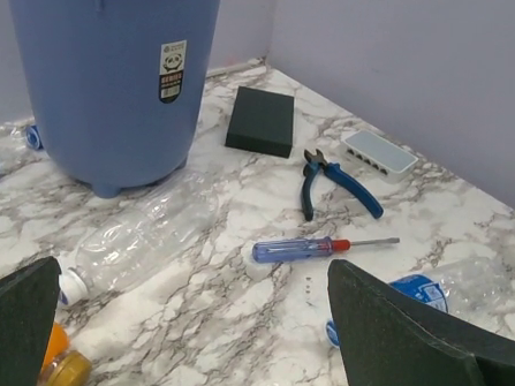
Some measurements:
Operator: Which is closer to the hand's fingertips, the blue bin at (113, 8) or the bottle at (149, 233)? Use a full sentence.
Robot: Of the two candidates, the blue bin at (113, 8) and the bottle at (149, 233), the one nearest the TCP is the blue bin.
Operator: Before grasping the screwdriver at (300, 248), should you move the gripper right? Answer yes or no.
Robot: Yes
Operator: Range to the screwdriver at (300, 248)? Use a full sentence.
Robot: The screwdriver at (300, 248) is at a depth of 0.530 meters.
